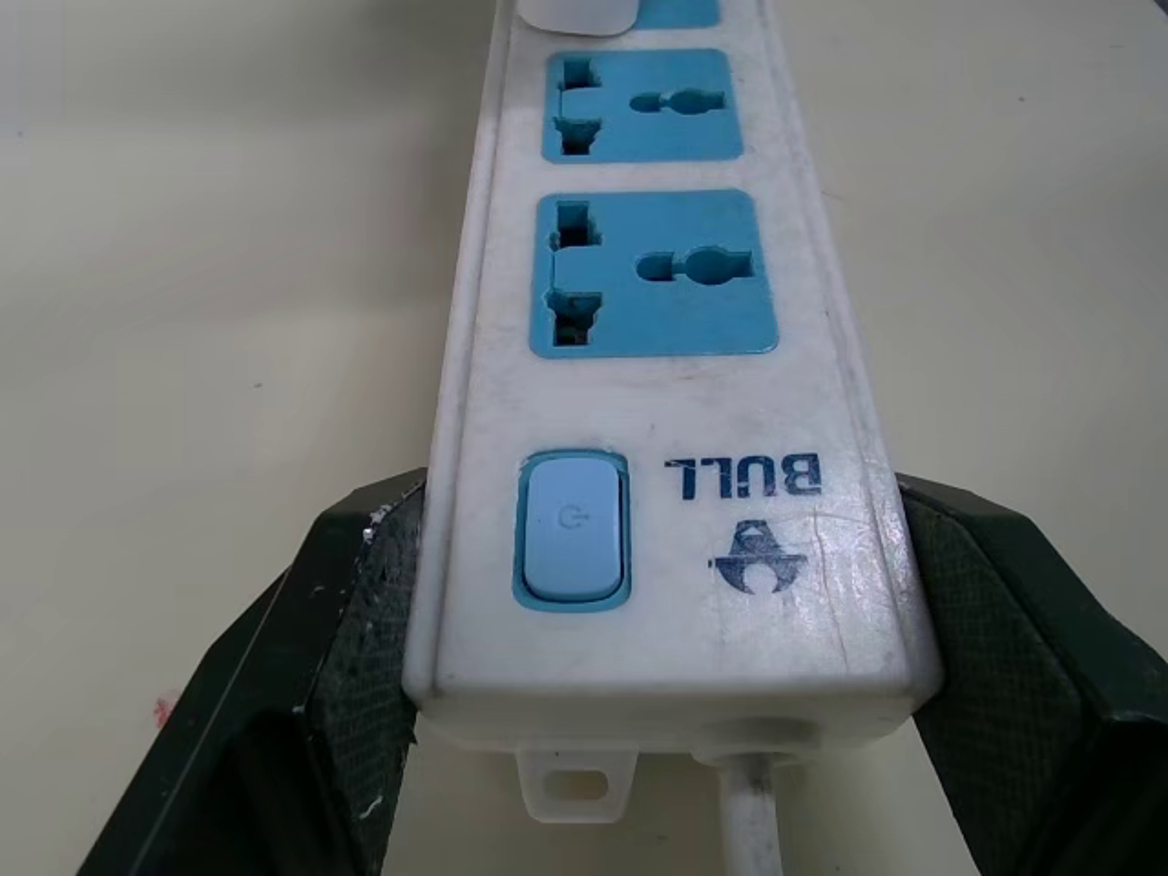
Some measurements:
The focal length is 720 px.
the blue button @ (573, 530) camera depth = 3.0 in
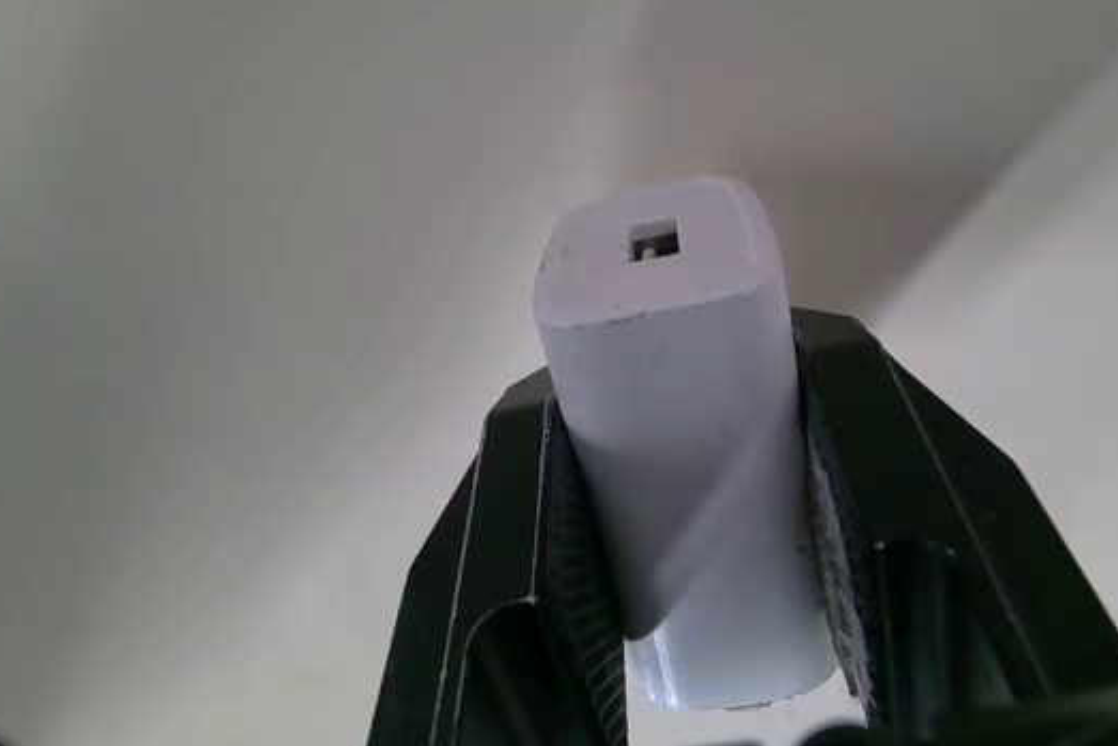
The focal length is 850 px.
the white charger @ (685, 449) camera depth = 2.9 in
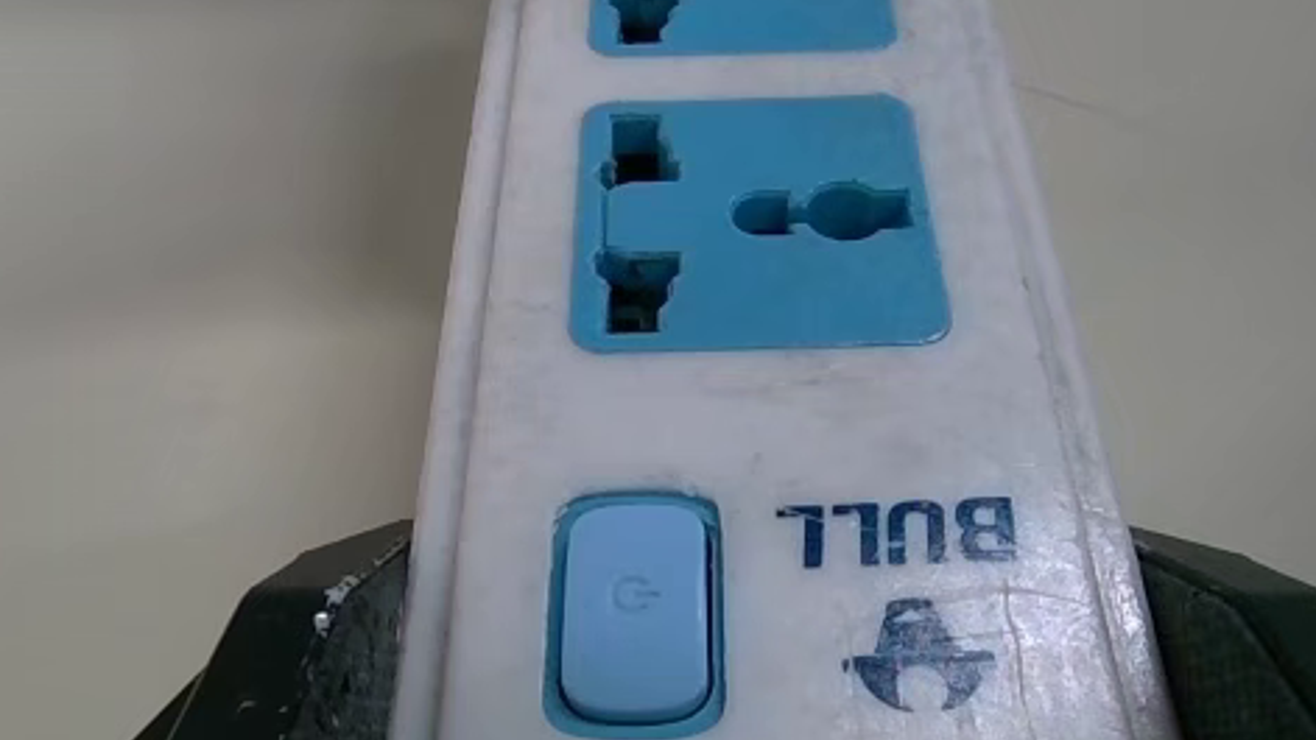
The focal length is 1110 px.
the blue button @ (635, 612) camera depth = 3.2 in
